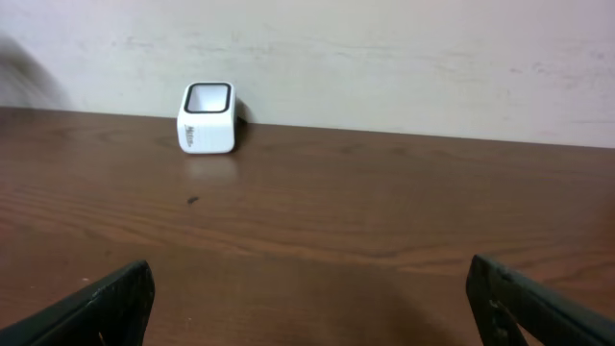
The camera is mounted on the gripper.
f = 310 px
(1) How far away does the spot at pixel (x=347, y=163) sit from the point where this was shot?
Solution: 0.490 m
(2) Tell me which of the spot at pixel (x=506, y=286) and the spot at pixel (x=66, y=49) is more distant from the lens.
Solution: The spot at pixel (x=66, y=49)
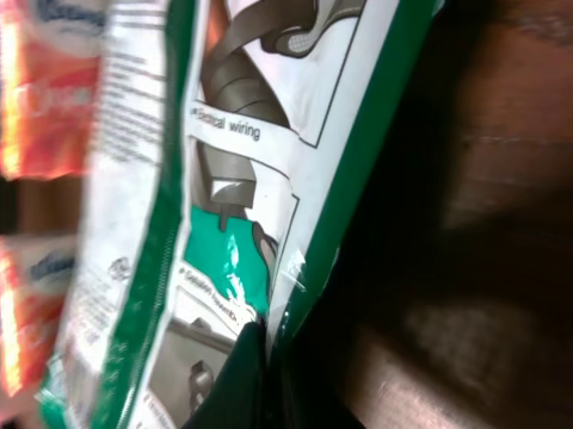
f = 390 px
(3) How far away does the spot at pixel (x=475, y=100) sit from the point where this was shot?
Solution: 0.078 m
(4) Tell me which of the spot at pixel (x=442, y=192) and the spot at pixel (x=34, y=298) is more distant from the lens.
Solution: The spot at pixel (x=34, y=298)
